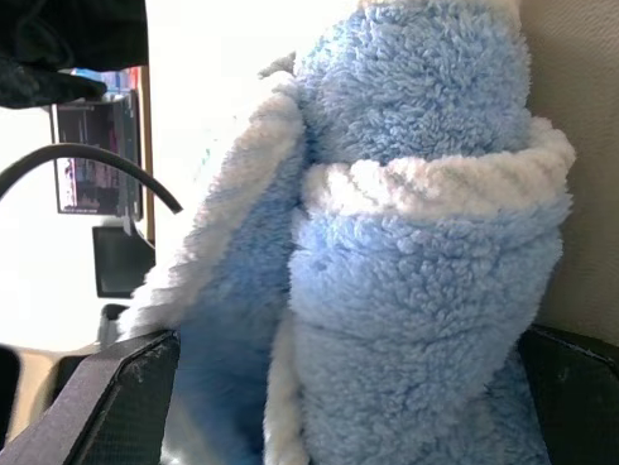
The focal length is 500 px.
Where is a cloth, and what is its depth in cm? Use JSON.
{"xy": [354, 274], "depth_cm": 7.5}
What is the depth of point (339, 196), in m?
0.08
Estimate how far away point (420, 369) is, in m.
0.08
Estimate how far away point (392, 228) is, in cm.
7.1
